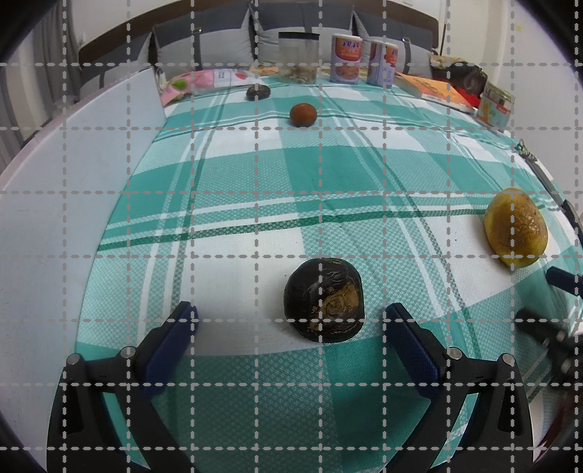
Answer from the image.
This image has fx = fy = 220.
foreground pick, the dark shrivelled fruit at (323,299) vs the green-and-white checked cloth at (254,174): The dark shrivelled fruit.
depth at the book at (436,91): 15.2 inches.
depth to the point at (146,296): 4.6 inches.
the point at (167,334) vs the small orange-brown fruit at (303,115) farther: The small orange-brown fruit at (303,115).
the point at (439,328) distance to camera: 4.0 inches.
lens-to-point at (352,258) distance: 5.2 inches.
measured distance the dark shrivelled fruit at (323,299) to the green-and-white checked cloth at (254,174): 5.1 inches.
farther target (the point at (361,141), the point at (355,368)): The point at (361,141).
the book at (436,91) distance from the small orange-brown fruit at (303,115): 18.2 inches.
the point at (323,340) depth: 3.7 inches.
